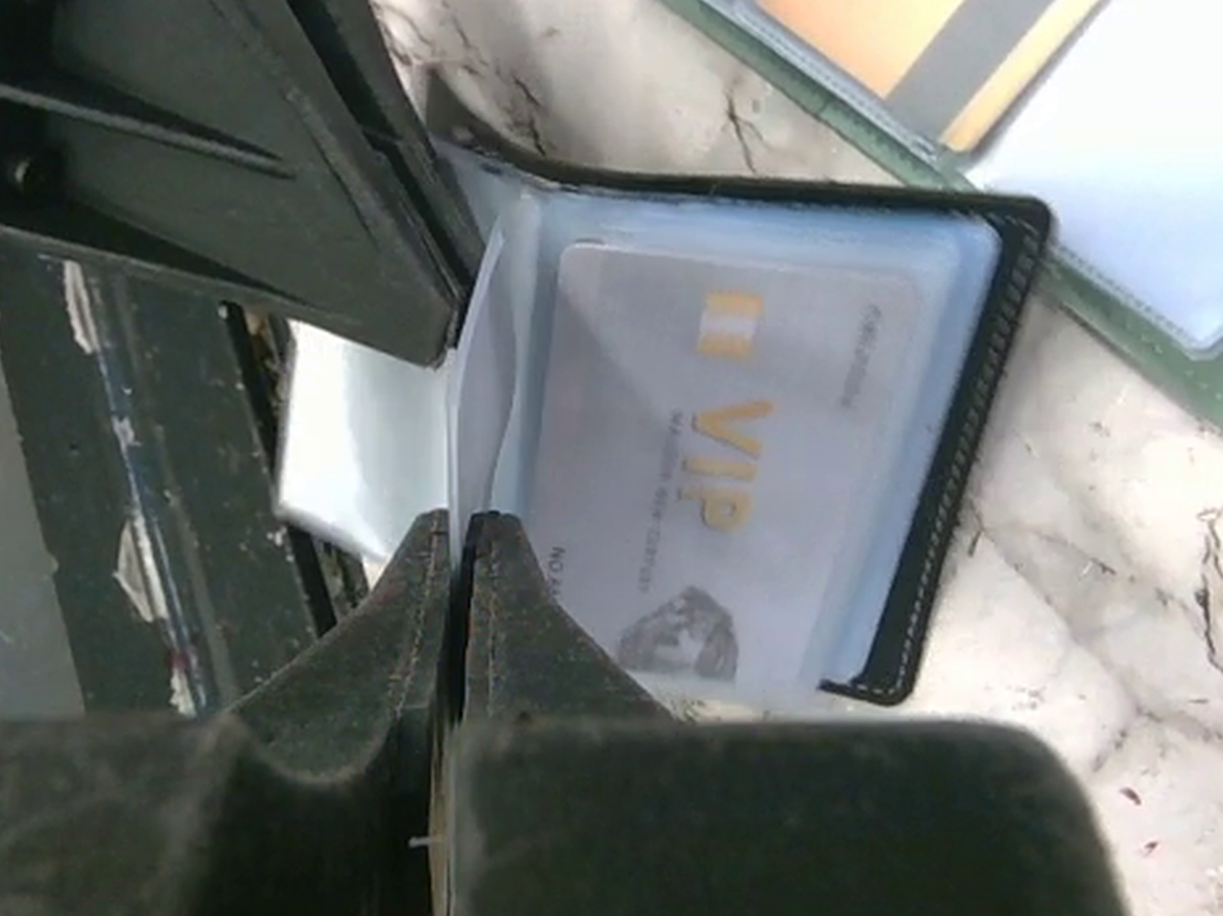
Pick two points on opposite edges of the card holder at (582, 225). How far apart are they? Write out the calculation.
True span ≈ 8.3 cm
Opposite edges: (452, 370), (969, 470)
Span in pixels = √((969 - 452)² + (470 - 370)²) = 527 px
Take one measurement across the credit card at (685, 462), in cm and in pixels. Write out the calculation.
True span ≈ 5.6 cm
Opposite edges: (538, 444), (888, 489)
Span in pixels = √((888 - 538)² + (489 - 444)²) = 353 px
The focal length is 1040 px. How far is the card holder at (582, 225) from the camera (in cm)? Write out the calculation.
Depth = focal length × true span / span in pixels = 1040 × 8.3 / 527 = 16.4 cm
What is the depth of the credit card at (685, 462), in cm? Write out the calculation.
Depth = focal length × true span / span in pixels = 1040 × 5.6 / 353 = 16.5 cm
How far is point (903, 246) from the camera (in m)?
0.15
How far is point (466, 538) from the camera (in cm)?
13.3
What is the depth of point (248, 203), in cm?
16.3
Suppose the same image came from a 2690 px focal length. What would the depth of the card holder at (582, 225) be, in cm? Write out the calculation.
Depth = focal length × true span / span in pixels = 2690 × 8.3 / 527 = 42.4 cm
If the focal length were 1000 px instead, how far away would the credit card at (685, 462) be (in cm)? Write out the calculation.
Depth = focal length × true span / span in pixels = 1000 × 5.6 / 353 = 15.9 cm
